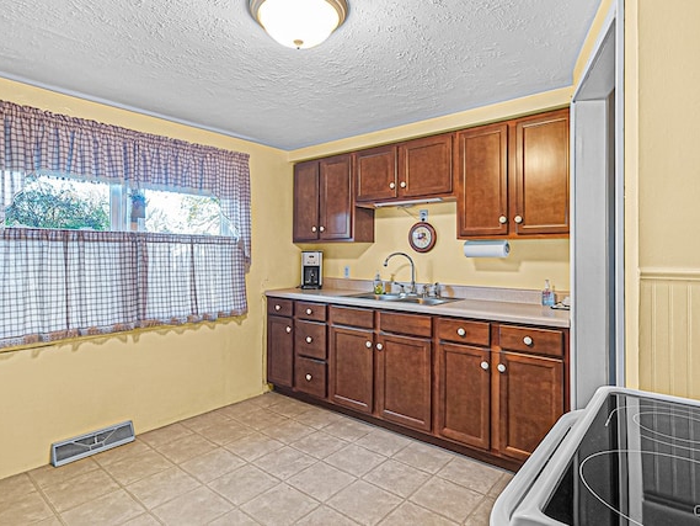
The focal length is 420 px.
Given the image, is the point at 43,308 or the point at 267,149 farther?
the point at 267,149

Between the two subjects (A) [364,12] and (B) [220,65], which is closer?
(A) [364,12]

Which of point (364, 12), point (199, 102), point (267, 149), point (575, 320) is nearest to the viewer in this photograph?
point (364, 12)

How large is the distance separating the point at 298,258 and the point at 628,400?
10.9 ft

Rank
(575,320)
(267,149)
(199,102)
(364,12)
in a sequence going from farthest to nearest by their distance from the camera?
(267,149)
(199,102)
(575,320)
(364,12)

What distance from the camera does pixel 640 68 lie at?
1.29 m

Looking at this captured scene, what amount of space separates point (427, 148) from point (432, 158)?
0.09 meters

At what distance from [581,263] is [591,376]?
60cm

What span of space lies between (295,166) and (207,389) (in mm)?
2133

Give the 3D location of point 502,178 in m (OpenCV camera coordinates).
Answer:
(0.99, -0.55, 2.70)

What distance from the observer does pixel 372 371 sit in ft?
9.94

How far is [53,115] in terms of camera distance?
249 cm

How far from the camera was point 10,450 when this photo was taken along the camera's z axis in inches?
93.4

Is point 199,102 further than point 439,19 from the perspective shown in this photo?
Yes

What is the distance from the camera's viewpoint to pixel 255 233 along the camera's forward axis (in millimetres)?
3707

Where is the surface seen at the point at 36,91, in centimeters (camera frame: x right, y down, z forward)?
(-186, -101, 246)

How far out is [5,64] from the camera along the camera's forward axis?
2206 mm

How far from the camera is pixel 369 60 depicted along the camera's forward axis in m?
2.18

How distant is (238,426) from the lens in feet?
10.0

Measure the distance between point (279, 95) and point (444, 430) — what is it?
2.37m

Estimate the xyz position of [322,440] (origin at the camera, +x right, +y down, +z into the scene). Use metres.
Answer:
(-0.18, 1.20, 2.83)

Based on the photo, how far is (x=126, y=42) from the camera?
1.98 m

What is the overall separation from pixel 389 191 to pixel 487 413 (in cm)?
173
